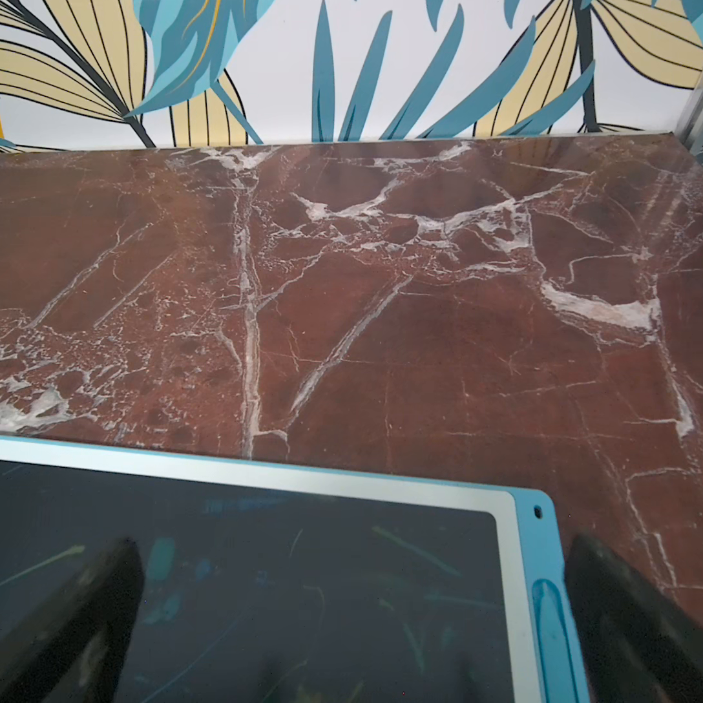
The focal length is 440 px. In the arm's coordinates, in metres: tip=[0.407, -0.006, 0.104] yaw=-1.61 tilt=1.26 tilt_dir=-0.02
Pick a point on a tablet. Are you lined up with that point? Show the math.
Tablet: at (363, 594)
Spot straight below the gripper: (361, 646)
Gap right in the picture ≈ 0.000 m
Gap up in the picture ≈ 0.016 m
Picture right, in the arm's axes = (cos(yaw), sin(yaw)) = (cos(-1.61), sin(-1.61)) = (-0.039, -0.999)
Picture up, in the arm's axes = (-sin(yaw), cos(yaw)) = (0.999, -0.039)
Move = gap right × picture right + gap up × picture up = 0.000 × (-0.039, -0.999) + 0.016 × (0.999, -0.039) = (0.016, -0.001) m
Goal = tip + move = (0.407, -0.006) + (0.016, -0.001) = (0.423, -0.007) m
Length of the move = √(0.016² + (-0.001)²) = 0.016 m
Lined up (within 0.02 m)? 0.016 < 0.02, so yes
